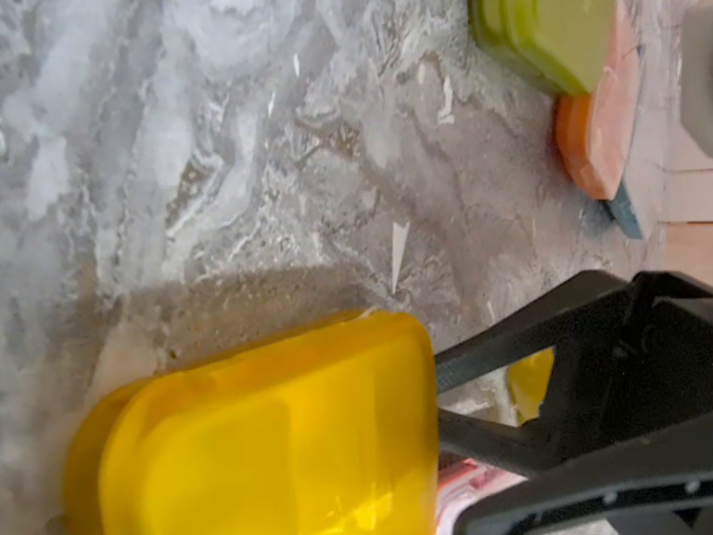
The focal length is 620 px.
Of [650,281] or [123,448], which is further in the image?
[650,281]

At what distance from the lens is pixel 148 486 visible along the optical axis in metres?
0.08

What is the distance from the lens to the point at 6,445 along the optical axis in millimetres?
85

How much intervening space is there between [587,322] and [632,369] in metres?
0.02

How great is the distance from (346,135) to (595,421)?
0.363ft

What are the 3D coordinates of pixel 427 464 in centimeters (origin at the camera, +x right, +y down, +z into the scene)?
(1.8, 4.6, 15.3)

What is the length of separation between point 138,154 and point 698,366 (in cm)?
14.2

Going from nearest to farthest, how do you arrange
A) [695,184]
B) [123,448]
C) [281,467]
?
[123,448] < [281,467] < [695,184]

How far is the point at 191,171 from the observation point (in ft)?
0.38

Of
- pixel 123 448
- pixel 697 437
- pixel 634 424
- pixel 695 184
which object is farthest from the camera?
pixel 695 184

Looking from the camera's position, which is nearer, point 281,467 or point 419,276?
point 281,467

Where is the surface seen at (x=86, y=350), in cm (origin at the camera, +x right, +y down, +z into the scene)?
(-4.4, 1.3, 9.7)

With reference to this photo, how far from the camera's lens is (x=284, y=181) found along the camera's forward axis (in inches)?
5.47

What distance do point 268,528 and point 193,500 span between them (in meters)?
0.02

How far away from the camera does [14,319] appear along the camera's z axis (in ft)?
0.28

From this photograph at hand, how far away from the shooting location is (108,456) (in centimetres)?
8.6

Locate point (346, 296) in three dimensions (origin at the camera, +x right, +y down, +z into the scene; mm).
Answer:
(-3, 8, 163)

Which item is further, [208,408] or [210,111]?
[210,111]

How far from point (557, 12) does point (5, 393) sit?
201 millimetres

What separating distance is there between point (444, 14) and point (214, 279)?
11.9 centimetres

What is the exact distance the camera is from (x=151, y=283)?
0.355ft

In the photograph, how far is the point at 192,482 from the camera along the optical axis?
9.0 cm

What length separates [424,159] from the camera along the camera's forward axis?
0.20 metres
